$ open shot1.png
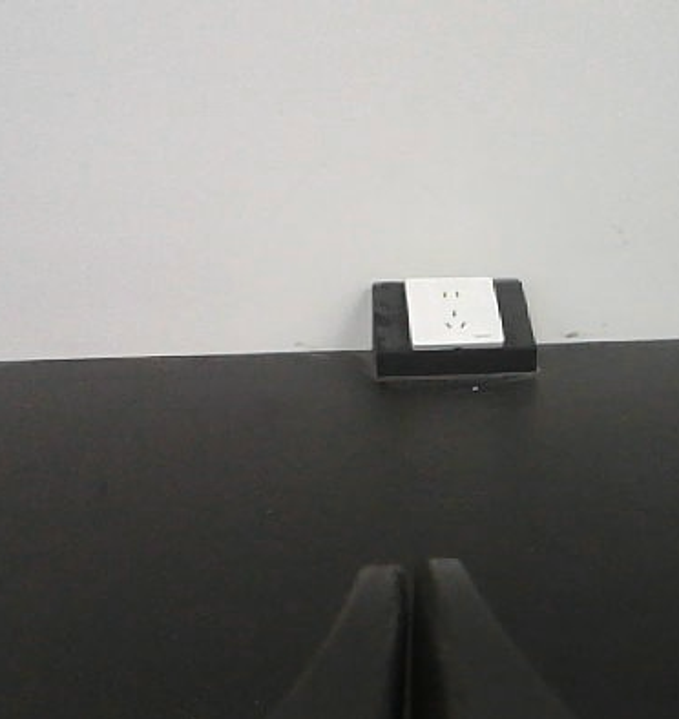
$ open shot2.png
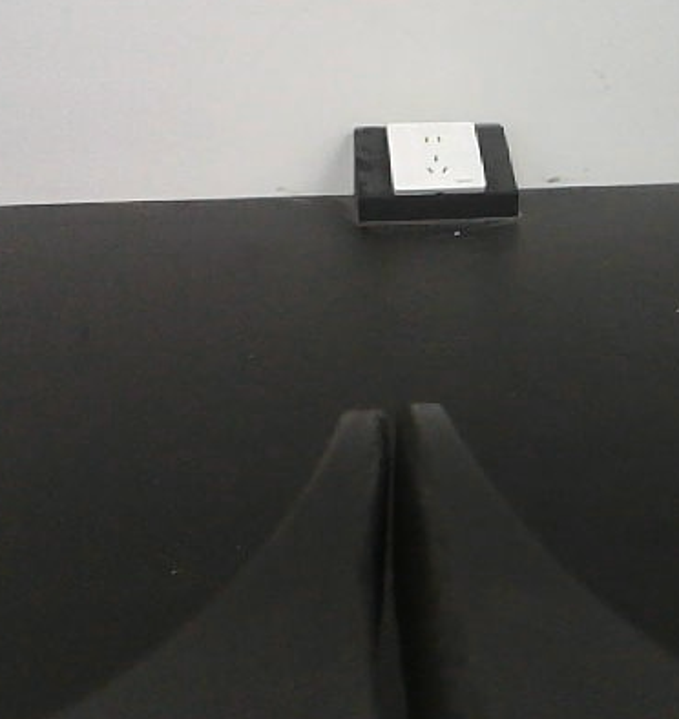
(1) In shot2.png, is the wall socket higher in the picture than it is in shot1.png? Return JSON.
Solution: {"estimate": "yes"}
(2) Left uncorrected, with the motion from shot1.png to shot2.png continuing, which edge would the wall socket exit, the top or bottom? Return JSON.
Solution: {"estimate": "top"}
